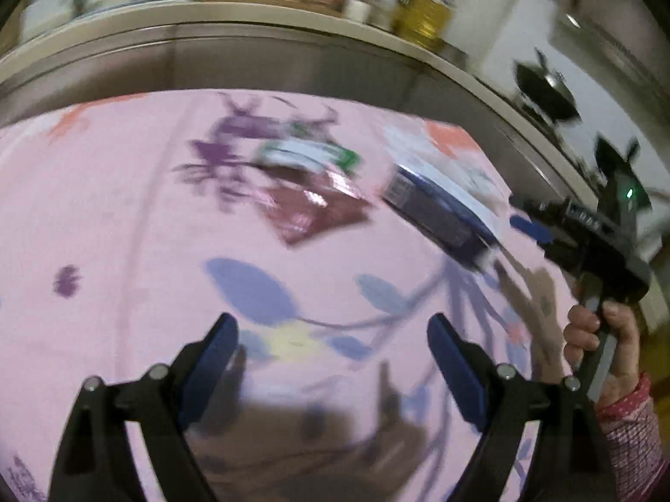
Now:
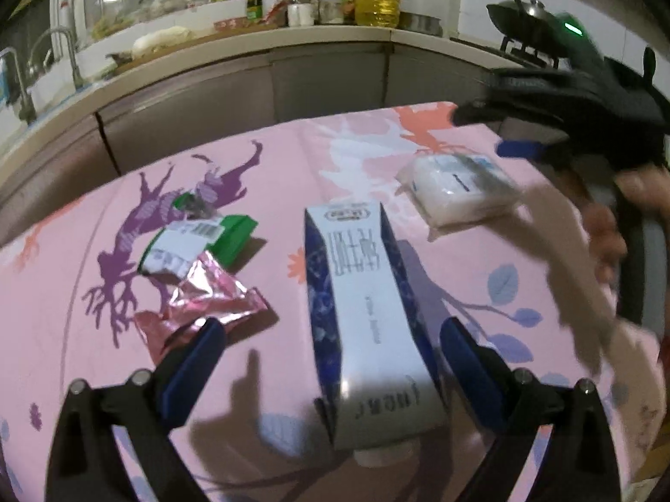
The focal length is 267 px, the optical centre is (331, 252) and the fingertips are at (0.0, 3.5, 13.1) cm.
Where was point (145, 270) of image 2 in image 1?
[262, 163]
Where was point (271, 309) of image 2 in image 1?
[367, 215]
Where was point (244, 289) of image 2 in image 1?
[363, 195]
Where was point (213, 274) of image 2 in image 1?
[345, 179]
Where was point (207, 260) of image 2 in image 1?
[338, 170]
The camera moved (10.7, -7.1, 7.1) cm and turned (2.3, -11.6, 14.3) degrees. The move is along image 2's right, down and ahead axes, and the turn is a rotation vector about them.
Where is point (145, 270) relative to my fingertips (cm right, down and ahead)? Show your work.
Match in image 1: (262, 163)
Lens distortion: too large to triangulate
Depth ≈ 16.1 cm
Right of the camera ≈ -13.7 cm
Down from the camera ≈ 1.4 cm
Offset = (right, down, depth) - fingertips = (-13.7, 1.4, 16.1) - (0.0, 3.5, 13.1) = (-13.7, -2.1, 3.0) cm
Between the fingers? no
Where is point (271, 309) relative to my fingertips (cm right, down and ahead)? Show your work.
Match in image 1: (367, 215)
Lens distortion: small
Without the rotation = (367, 215) rotated by (-2.3, 11.6, -14.3) degrees = (414, 209)
Parallax in x = 414 - 271 = 143 px
Pixels from centre = 414 - 331 = 83 px
Depth = (focal length * move right - pixels from centre * move ahead) / parallax = (267 * 10.7 - 83 * 7.1) / 143 = (2856.9 - 589.3) / 143 = 2267.6 / 143 = 15.9 cm
Right of the camera ≈ -3.7 cm
Down from the camera ≈ 3.5 cm
Offset = (right, down, depth) - fingertips = (-3.7, 3.5, 15.9) - (0.0, 3.5, 13.1) = (-3.7, 0.0, 2.8) cm
Between the fingers? no
